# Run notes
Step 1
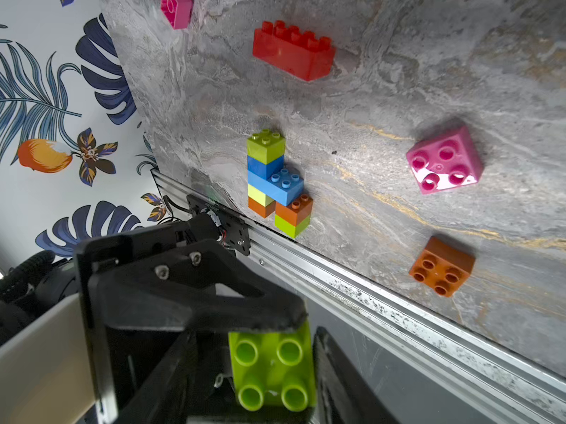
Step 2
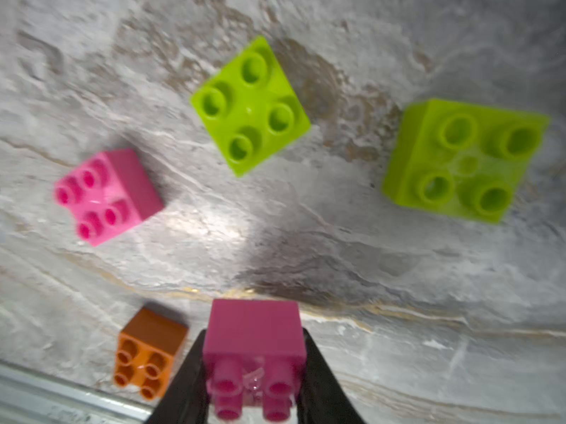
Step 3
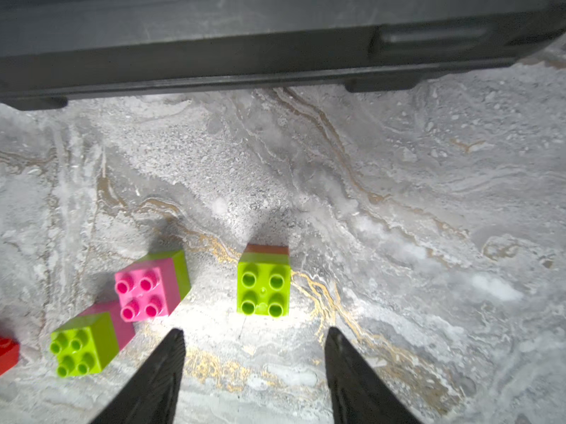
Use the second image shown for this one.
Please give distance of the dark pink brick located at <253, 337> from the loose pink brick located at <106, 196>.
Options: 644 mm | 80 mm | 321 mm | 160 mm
80 mm
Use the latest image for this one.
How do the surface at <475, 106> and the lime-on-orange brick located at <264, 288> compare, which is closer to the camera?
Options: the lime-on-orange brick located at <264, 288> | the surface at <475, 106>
the lime-on-orange brick located at <264, 288>
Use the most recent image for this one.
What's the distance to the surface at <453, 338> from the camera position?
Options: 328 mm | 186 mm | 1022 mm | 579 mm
186 mm
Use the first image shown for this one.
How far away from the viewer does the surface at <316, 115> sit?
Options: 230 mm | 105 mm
230 mm
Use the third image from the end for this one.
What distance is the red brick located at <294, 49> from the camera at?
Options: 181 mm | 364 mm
181 mm
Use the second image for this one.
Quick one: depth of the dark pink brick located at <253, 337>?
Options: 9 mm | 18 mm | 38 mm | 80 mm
80 mm
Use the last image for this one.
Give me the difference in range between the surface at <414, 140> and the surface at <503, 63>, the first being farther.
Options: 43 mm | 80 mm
43 mm
